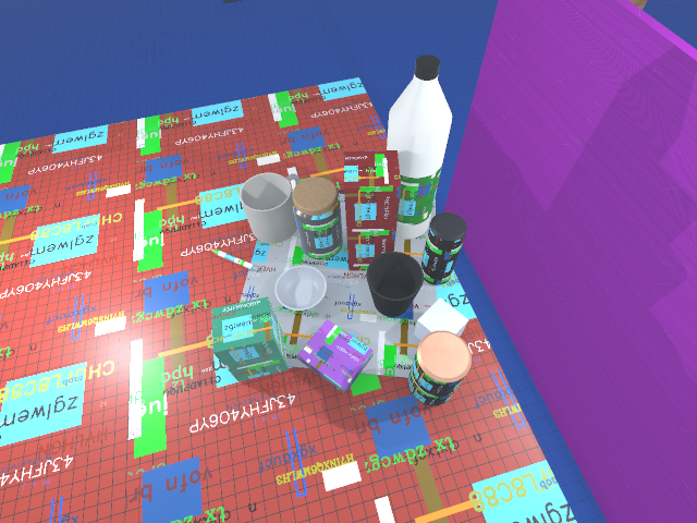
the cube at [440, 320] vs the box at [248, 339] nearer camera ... the box
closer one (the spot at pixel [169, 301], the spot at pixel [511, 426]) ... the spot at pixel [511, 426]
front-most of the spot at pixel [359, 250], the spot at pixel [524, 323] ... the spot at pixel [359, 250]
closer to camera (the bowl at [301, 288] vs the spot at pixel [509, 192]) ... the bowl at [301, 288]
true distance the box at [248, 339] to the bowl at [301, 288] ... 187 mm
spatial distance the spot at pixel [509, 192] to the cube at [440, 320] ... 671 mm
